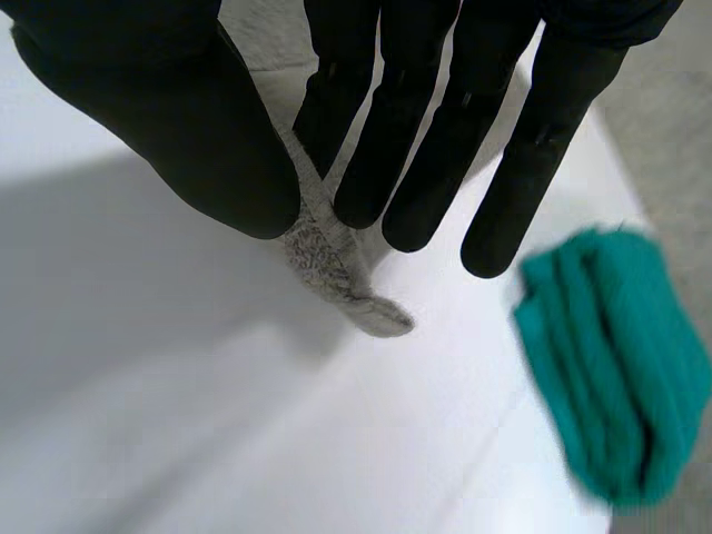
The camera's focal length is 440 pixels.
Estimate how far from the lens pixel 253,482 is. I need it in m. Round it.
0.16 m
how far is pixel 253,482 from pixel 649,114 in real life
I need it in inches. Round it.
25 in
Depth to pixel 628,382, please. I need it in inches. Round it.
10 in
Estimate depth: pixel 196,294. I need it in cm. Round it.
16 cm
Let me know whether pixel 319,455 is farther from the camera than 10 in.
no
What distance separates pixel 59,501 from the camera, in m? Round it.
0.12 m
